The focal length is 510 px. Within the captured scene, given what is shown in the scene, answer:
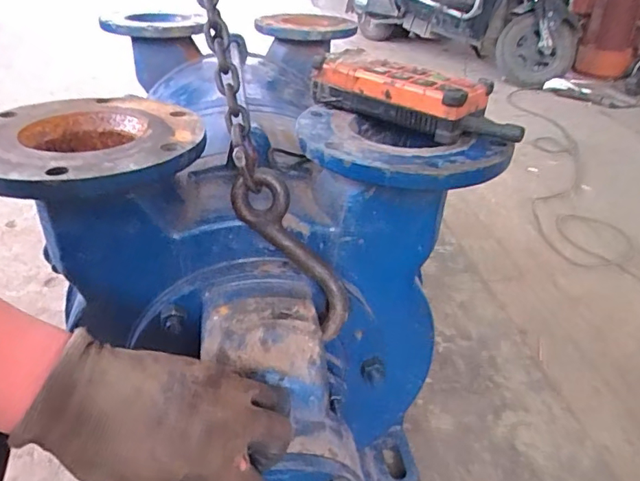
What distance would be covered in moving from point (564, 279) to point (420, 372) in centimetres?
83.8

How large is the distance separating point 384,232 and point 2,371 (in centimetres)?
31.7

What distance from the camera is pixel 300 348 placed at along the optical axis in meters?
0.402

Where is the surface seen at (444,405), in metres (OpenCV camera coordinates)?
(0.207, 0.274, 0.850)

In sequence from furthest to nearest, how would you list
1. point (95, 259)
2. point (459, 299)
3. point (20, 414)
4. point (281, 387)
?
point (459, 299)
point (95, 259)
point (281, 387)
point (20, 414)

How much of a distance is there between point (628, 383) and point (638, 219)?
85.9cm

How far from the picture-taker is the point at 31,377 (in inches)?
11.36

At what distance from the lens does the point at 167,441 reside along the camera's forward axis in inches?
11.53

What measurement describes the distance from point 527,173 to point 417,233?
5.069 ft

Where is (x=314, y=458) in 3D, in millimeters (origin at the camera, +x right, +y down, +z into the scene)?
(-4, 157, 369)

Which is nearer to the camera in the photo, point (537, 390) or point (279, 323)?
point (279, 323)

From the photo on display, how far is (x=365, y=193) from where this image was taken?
453mm

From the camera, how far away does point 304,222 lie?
0.463 meters

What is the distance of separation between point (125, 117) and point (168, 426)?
0.292 metres

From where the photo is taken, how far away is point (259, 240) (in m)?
0.468

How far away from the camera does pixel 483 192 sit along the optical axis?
170.3 cm

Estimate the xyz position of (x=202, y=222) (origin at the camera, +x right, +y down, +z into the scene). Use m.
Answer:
(-0.104, -0.016, 0.454)

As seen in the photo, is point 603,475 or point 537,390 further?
point 537,390

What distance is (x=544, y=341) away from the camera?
3.237ft

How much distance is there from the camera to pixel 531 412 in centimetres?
84.8

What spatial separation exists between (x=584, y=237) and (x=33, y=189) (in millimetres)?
1368

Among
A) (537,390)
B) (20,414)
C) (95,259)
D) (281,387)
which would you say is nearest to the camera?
(20,414)
